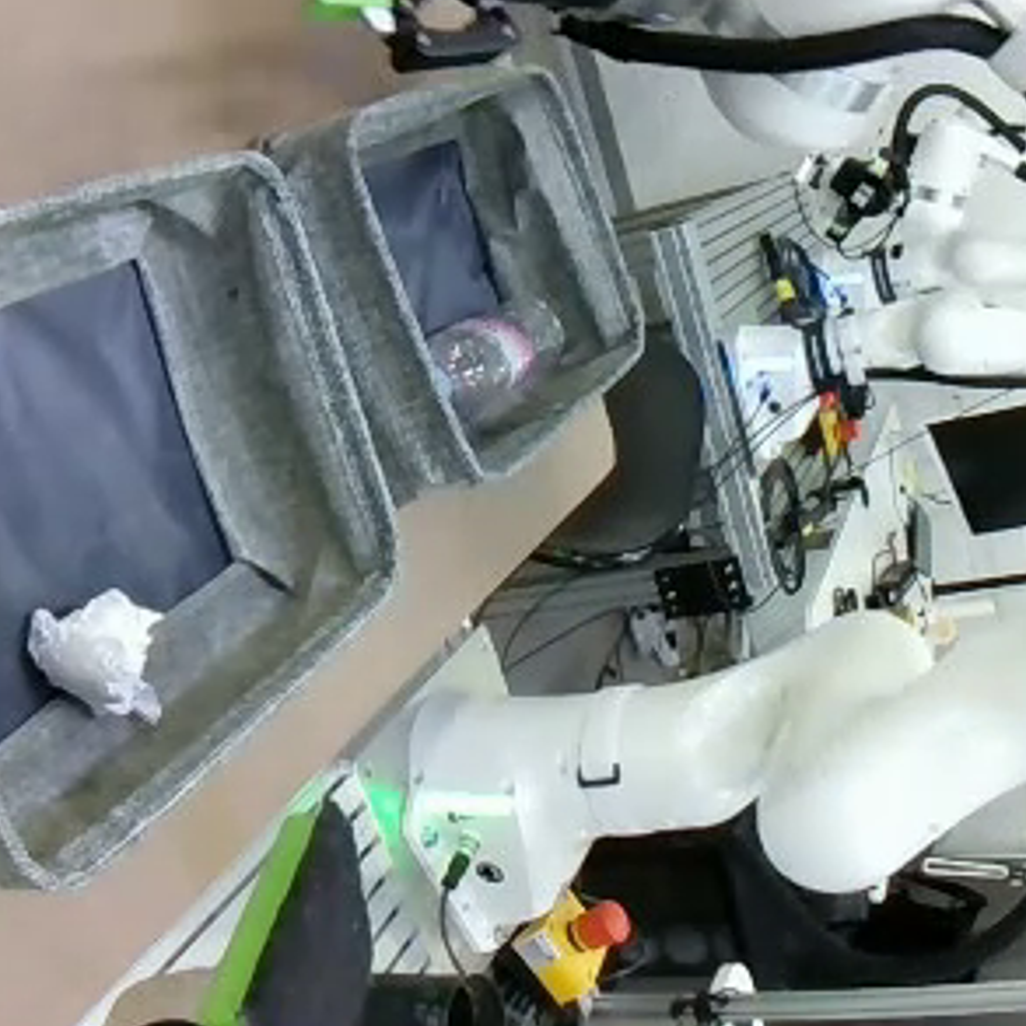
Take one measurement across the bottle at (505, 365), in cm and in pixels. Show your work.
Actual size ≈ 5.9 cm
Edge pixels: (480, 315), (521, 397)
Size in the image = √((521 − 480)² + (397 − 315)²) = 92 px
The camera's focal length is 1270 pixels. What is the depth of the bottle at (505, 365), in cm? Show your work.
Depth = focal length × actual size / size in the image = 1270 × 5.9 / 92 = 81.4 cm
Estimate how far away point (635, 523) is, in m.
1.613
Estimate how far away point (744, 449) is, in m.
1.979
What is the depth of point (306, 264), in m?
0.575
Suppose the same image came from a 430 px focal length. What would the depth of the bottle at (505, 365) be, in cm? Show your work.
Depth = focal length × actual size / size in the image = 430 × 5.9 / 92 = 27.6 cm
